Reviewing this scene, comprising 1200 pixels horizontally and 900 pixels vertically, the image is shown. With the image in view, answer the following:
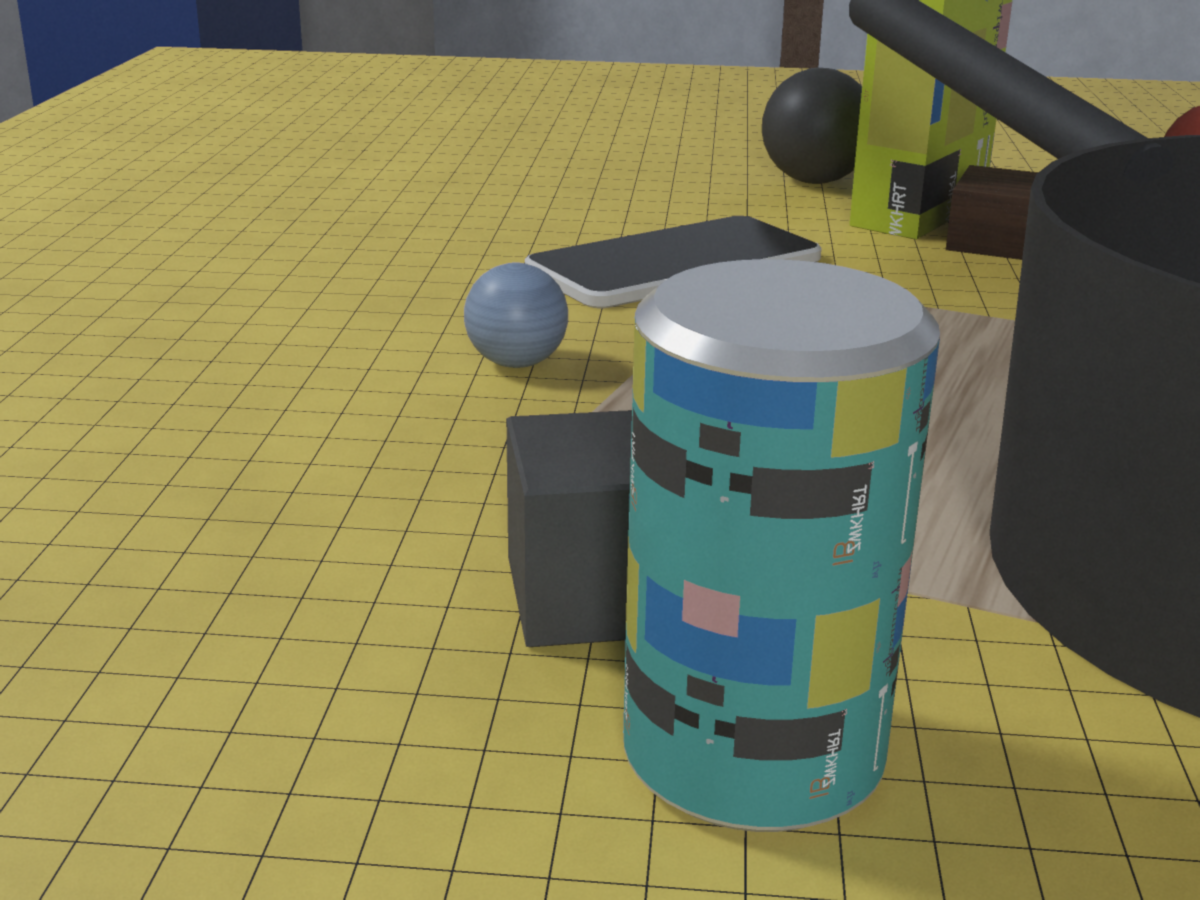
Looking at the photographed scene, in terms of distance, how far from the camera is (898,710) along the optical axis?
0.384 m

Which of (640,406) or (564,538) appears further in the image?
(564,538)

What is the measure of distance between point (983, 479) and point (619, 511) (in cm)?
17.3

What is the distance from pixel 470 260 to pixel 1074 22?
240.4 centimetres

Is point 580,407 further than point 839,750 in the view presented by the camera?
Yes

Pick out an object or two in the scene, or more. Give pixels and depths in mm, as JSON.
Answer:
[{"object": "can", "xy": [771, 535], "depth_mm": 301}]

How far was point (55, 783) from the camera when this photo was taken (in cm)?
35.2

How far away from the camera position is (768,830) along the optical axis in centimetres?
33.6

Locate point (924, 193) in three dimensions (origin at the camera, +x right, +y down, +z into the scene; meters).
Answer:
(0.170, -0.134, 0.753)

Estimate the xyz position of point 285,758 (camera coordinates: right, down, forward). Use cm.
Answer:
(-7.9, 7.8, 36.2)

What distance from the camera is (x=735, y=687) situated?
0.319 meters

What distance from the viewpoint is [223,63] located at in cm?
116.1

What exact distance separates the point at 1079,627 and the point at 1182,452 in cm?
6.7

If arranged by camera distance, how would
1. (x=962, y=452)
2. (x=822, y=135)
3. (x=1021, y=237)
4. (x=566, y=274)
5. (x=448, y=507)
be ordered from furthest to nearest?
1. (x=822, y=135)
2. (x=1021, y=237)
3. (x=566, y=274)
4. (x=962, y=452)
5. (x=448, y=507)

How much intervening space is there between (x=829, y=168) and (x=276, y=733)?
560mm

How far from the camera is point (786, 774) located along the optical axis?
0.328 meters

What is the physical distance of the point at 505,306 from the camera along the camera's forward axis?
568mm

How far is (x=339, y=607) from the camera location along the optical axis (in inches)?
16.78
